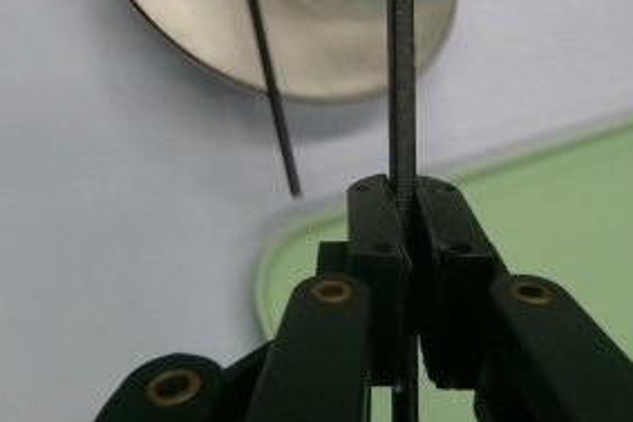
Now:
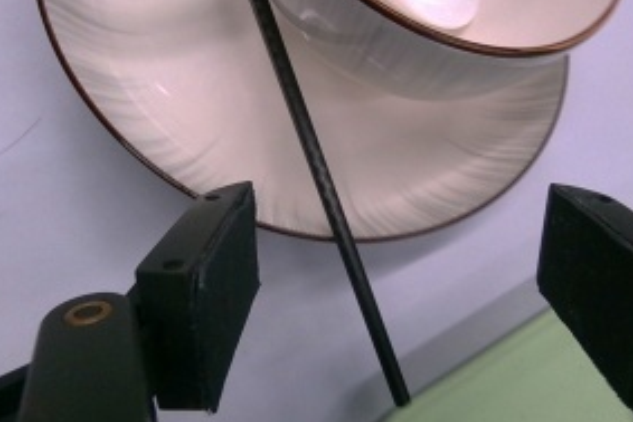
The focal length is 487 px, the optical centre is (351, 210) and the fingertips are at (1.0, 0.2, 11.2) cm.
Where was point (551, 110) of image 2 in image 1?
[437, 36]
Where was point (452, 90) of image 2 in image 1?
[357, 7]
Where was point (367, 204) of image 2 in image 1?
[297, 88]
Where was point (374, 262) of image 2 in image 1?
[298, 133]
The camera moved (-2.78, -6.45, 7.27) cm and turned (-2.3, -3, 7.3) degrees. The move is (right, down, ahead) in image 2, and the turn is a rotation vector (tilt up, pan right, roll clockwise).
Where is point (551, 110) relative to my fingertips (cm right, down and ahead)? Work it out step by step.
Same point in image 1: (437, 36)
Lens distortion: small
With the camera's turn undone = (437, 36) rotated by (2.3, 3, -7.3) degrees = (440, 0)
Shift in x = 440 − 551 = -111 px
Pixels from centre = 440 − 351 = 89 px
Depth = (focal length × move right − pixels from centre × move ahead) / shift = (487 × (-2.78) − 89 × 7.27) / (-111) = (-1353.86 − 647.03) / (-111) = -2000.89 / (-111) = 18.0 cm
Right of the camera = (x − centre x) × depth / focal length = (551 − 351) × 18.0 / 487 = 7.4 cm
Down from the camera = (y − centre y) × depth / focal length = (110 − 210) × 18.0 / 487 = -3.7 cm
Offset = (right, down, depth) − fingertips = (7.4, -3.7, 18.0) − (1.0, 0.2, 11.2) = (6.4, -3.9, 6.8) cm
Between the fingers? no
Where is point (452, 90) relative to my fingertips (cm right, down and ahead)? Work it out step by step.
Same point in image 1: (357, 7)
Lens distortion: small
With the camera's turn undone = (357, 7) rotated by (2.3, 3, -7.3) degrees = (355, -17)
Shift in y = -17 − 90 = -107 px
Pixels from centre = -17 − 210 = -227 px
Depth = (focal length × move down − pixels from centre × move ahead) / shift = (487 × (-6.45) − (-227) × 7.27) / (-107) = (-3141.15 − (-1650.29)) / (-107) = -1490.86 / (-107) = 13.9 cm
Right of the camera = (x − centre x) × depth / focal length = (452 − 351) × 13.9 / 487 = 2.9 cm
Down from the camera = (y − centre y) × depth / focal length = (90 − 210) × 13.9 / 487 = -3.4 cm
Offset = (right, down, depth) − fingertips = (2.9, -3.4, 13.9) − (1.0, 0.2, 11.2) = (1.9, -3.6, 2.7) cm
Between the fingers? no
